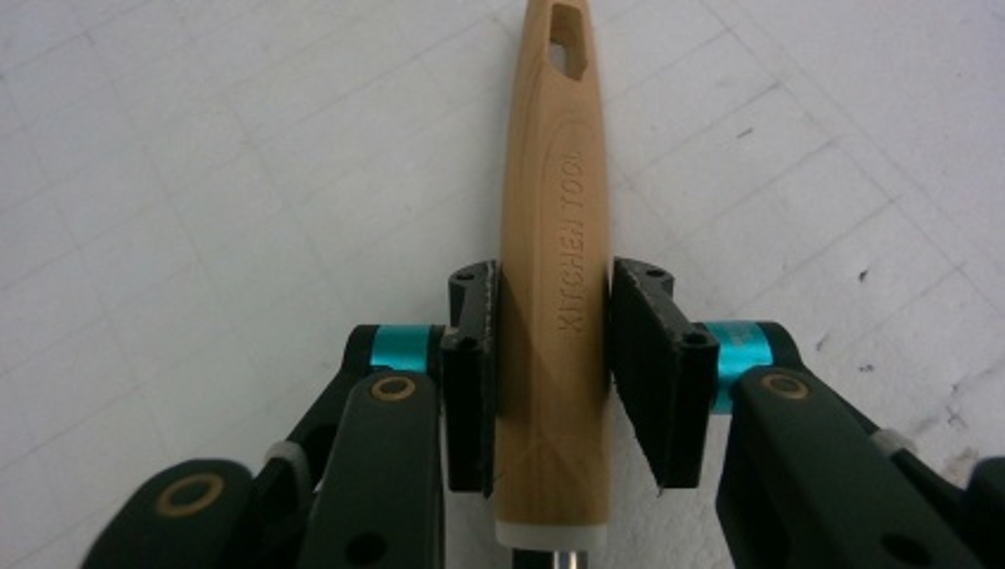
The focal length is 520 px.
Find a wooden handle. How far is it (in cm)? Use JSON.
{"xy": [553, 420], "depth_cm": 8.2}
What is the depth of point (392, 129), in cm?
12.7
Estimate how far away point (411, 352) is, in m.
0.08
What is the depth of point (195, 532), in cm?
4.7
